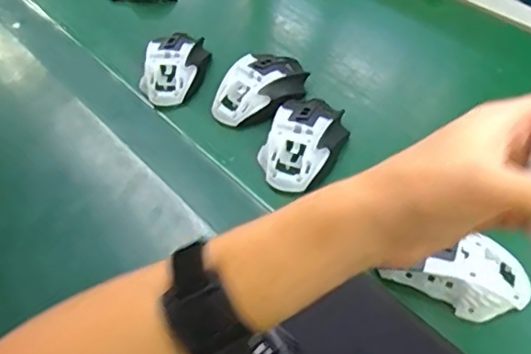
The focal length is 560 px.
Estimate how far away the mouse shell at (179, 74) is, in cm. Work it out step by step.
Edge pixels: (175, 32), (175, 106)
True size ≈ 8.4 cm
Apparent size = 106 − 32 = 74 px
Depth = focal length × true size ÷ apparent size = 560 × 8.4 ÷ 74 = 63.6 cm
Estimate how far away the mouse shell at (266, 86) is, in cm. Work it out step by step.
Edge pixels: (211, 115), (298, 61)
True size ≈ 10.9 cm
Apparent size = √((298 − 211)² + (115 − 61)²) = 102 px
Depth = focal length × true size ÷ apparent size = 560 × 10.9 ÷ 102 = 59.8 cm
